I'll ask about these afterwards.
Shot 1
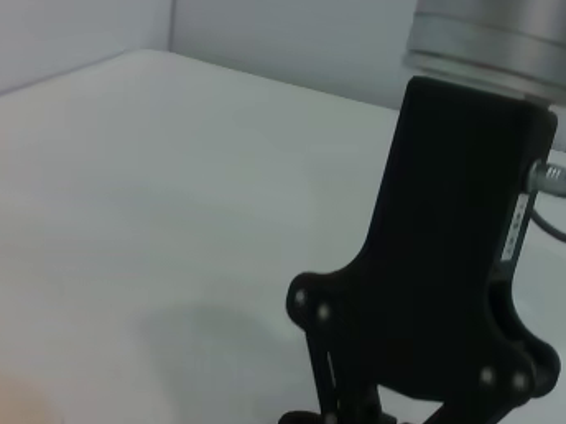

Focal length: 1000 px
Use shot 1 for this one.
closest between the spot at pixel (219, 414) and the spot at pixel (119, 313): spot at pixel (219, 414)
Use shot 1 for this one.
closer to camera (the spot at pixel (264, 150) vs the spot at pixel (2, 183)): spot at pixel (2, 183)
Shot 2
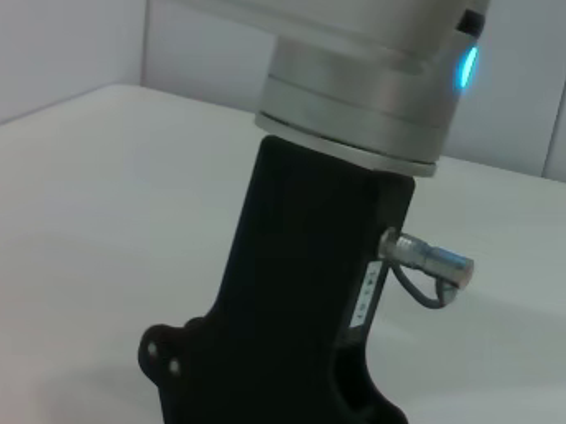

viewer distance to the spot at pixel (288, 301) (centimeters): 27.6
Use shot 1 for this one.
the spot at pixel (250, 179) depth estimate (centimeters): 68.8
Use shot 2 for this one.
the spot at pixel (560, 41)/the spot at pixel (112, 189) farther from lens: spot at pixel (560, 41)
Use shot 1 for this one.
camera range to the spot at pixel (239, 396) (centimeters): 44.0
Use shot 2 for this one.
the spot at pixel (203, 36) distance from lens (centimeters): 95.7
